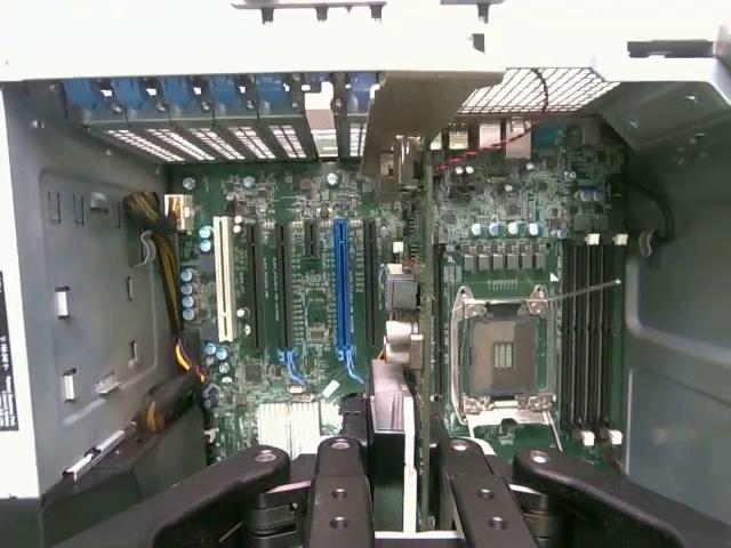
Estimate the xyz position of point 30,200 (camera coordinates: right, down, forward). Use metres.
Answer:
(-0.136, -0.032, 0.182)

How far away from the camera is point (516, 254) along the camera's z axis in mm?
322

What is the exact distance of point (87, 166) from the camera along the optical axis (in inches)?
8.72

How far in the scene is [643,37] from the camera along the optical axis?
185 mm

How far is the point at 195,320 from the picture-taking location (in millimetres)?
319

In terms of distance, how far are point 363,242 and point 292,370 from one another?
0.10 meters

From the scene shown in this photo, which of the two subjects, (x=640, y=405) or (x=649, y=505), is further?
(x=640, y=405)

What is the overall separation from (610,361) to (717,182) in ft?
0.47

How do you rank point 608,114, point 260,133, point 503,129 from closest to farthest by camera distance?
point 260,133 → point 608,114 → point 503,129

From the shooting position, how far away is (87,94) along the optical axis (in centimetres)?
19.4

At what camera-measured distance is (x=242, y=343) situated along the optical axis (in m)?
0.32

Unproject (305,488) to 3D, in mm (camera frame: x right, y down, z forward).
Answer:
(-13, 46, 98)

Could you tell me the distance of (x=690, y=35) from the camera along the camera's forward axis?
7.29 inches

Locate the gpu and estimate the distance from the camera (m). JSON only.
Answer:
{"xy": [388, 399], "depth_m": 0.125}

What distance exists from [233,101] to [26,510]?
0.628ft

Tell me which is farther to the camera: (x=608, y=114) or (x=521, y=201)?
(x=521, y=201)

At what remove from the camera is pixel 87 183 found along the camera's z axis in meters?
0.22

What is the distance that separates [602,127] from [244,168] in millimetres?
244
